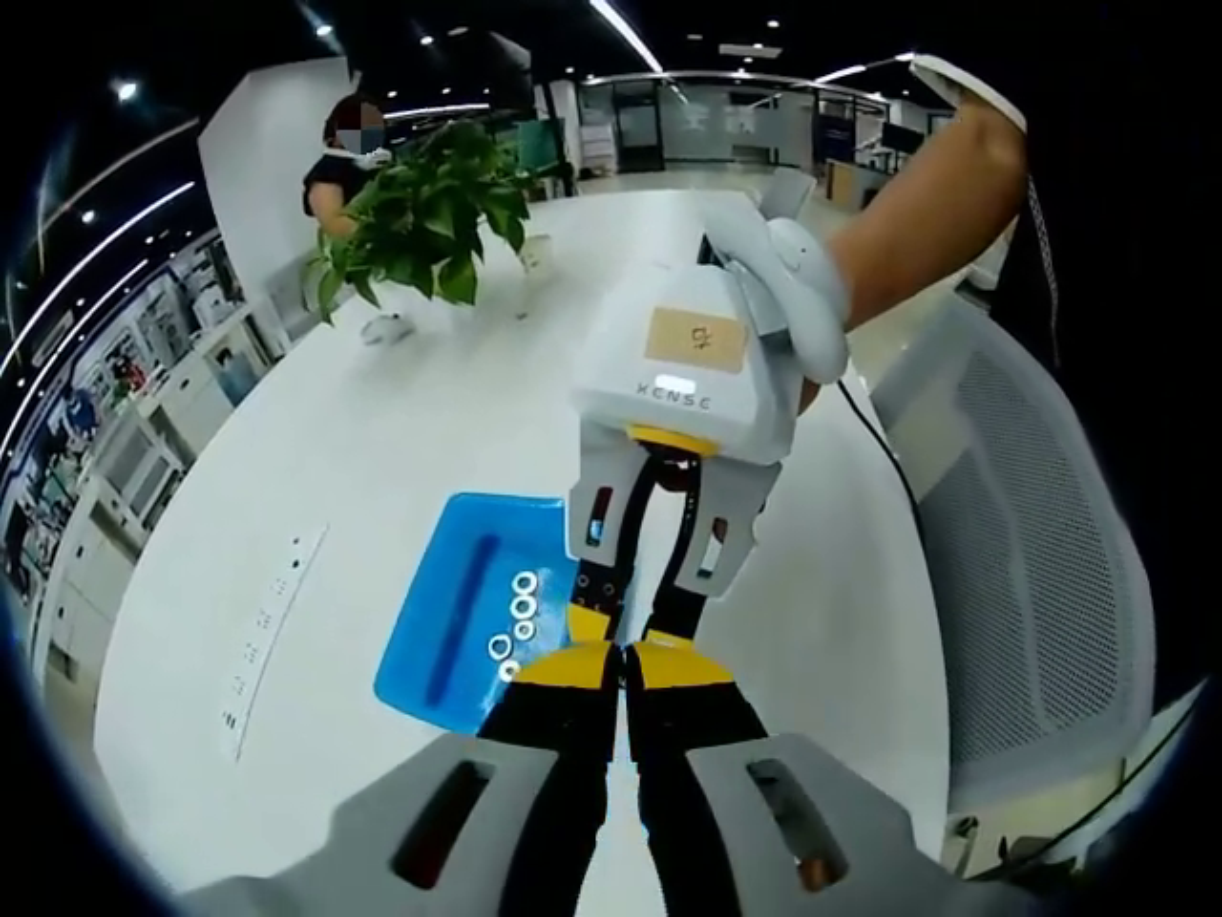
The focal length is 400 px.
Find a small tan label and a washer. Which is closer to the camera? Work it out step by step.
Small tan label: pixel (694, 339), depth ≈ 10.1 cm
Washer: pixel (524, 606), depth ≈ 27.6 cm
Depths: 10.1 < 27.6
Answer: small tan label
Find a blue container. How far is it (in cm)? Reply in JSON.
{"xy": [440, 677], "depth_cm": 23.6}
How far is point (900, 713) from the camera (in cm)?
18.2
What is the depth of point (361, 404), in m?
0.499
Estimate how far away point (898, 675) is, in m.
0.201
